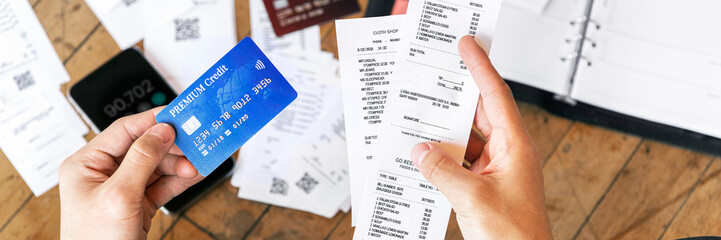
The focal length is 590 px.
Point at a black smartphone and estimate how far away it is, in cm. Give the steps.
Pixel: (134, 98)
Opposite edges: (98, 68), (208, 188)
Span in the image = √((208 − 98)² + (188 − 68)²) = 163 px
Real span ≈ 14.1 cm
Depth = focal length × real span ÷ span in the image = 590 × 14.1 ÷ 163 = 51.0 cm
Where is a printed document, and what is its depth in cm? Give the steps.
Pixel: (364, 87)
Opposite edges: (354, 225), (374, 17)
Span in the image = √((374 − 354)² + (225 − 17)²) = 209 px
Real span ≈ 15.1 cm
Depth = focal length × real span ÷ span in the image = 590 × 15.1 ÷ 209 = 42.6 cm
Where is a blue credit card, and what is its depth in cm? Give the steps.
Pixel: (227, 106)
Opposite edges: (181, 150), (272, 64)
Span in the image = √((272 − 181)² + (150 − 64)²) = 125 px
Real span ≈ 8.6 cm
Depth = focal length × real span ÷ span in the image = 590 × 8.6 ÷ 125 = 40.6 cm
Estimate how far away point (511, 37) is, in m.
0.495
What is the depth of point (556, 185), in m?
0.522
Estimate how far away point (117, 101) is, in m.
0.513
